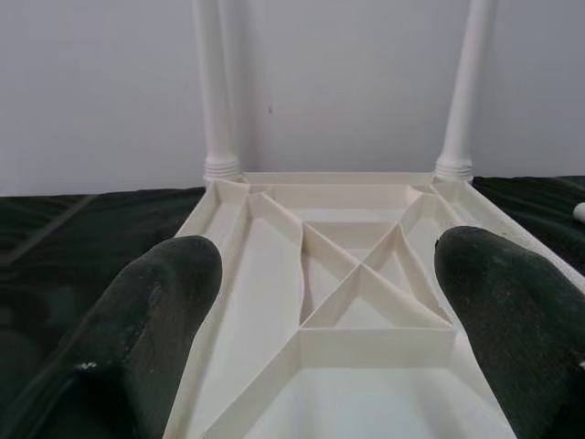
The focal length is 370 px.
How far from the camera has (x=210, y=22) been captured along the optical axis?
440 millimetres

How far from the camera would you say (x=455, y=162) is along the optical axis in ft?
1.686

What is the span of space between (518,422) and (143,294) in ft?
0.243

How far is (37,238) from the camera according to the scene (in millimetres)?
444

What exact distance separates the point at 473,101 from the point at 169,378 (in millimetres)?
523

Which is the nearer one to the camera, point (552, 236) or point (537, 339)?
point (537, 339)

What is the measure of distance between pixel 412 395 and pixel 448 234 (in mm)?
169

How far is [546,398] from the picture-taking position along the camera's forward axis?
0.062 meters

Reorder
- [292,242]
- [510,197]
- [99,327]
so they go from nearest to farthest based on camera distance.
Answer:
[99,327] < [292,242] < [510,197]

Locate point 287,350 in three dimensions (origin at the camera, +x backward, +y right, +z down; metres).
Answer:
(-0.247, -0.006, 0.086)

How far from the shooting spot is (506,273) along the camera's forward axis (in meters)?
0.073

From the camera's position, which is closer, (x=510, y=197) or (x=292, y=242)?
(x=292, y=242)

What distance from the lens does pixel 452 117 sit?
0.503 m

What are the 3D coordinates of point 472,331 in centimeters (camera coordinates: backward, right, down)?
(-8.7, 4.1, 2.6)

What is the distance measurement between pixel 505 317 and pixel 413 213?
39.7cm

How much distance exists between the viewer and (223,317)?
29.4cm

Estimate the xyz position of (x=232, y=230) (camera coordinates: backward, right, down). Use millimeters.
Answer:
(-394, -67, 11)

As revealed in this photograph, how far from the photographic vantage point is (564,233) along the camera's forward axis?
438mm

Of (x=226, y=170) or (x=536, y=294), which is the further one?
(x=226, y=170)

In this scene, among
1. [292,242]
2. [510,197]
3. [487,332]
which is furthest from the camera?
[510,197]

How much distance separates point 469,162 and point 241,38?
14.82 inches

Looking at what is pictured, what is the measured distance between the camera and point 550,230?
0.446m

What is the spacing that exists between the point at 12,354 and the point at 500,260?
1.074 feet
